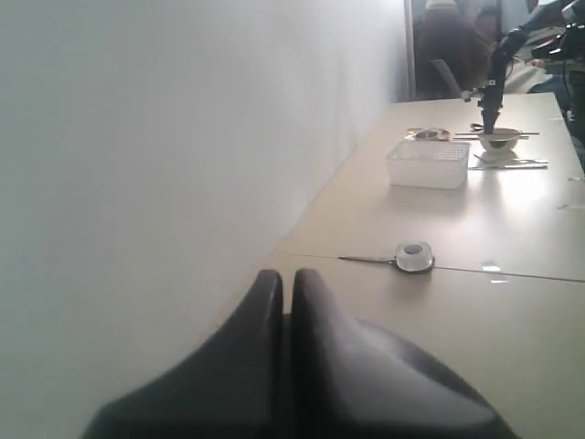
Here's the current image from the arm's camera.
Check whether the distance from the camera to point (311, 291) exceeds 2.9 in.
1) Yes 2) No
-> 1
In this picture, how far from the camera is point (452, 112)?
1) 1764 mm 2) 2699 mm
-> 1
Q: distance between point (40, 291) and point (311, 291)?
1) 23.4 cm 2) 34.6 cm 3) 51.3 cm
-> 3
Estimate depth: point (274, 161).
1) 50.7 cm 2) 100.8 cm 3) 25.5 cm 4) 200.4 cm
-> 2
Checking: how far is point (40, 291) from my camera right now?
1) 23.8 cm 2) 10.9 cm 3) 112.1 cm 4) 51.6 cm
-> 4
